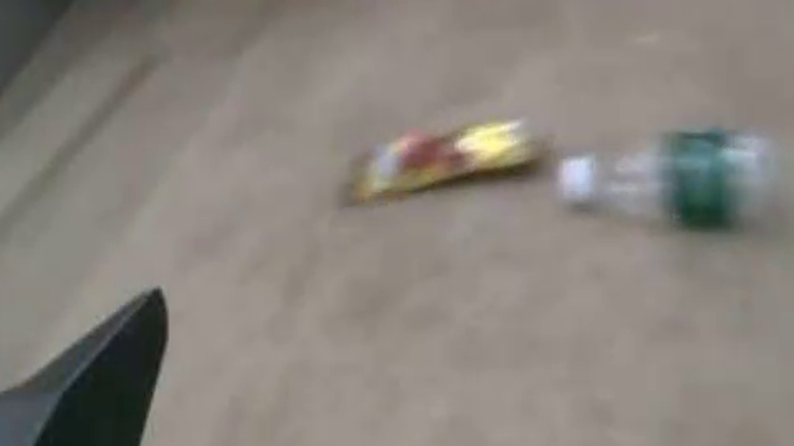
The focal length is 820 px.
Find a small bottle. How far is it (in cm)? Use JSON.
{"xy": [697, 178], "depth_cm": 67.4}
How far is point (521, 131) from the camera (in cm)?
82.9
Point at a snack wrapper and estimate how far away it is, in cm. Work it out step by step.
Pixel: (420, 161)
Edge pixels: (350, 175), (537, 138)
Size in pixels = √((537 − 350)² + (175 − 138)²) = 191 px
Physical size ≈ 19.7 cm
Distance from the camera = focal length × physical size ÷ size in pixels = 820 × 19.7 ÷ 191 = 84.6 cm
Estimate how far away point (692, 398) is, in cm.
58.5
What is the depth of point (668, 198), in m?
0.69
